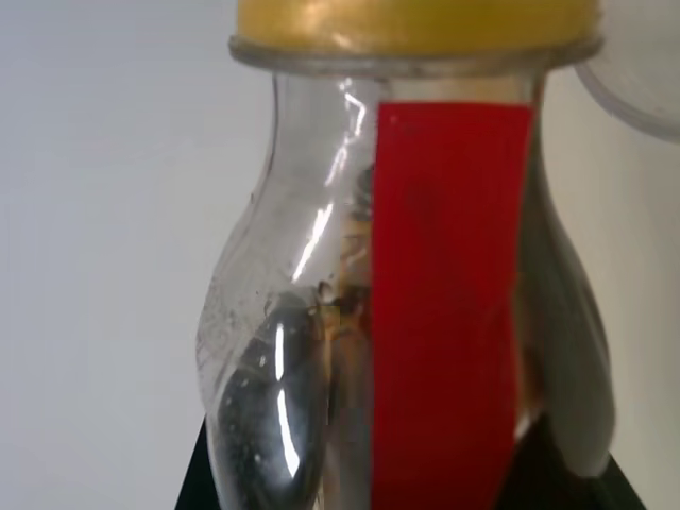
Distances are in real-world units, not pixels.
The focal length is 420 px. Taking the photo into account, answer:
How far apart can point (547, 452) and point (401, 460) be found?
0.065 ft

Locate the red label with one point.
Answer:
[446, 307]

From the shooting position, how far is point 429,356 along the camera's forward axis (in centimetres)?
8.6

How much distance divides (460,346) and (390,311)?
0.089 feet

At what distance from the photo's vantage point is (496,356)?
10.2cm

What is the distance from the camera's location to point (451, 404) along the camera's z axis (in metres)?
0.07

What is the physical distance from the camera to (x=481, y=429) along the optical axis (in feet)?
0.20

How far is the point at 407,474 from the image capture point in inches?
2.28

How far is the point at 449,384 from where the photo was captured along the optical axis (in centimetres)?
7.3

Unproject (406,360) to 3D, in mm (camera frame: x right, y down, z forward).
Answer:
(13, 21, 81)

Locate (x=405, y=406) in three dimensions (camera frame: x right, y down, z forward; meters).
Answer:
(0.010, 0.025, 0.067)

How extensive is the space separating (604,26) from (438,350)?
9.87 inches

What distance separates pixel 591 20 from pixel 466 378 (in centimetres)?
20.0

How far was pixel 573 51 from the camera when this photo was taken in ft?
0.62

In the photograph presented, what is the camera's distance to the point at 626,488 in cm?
5.6
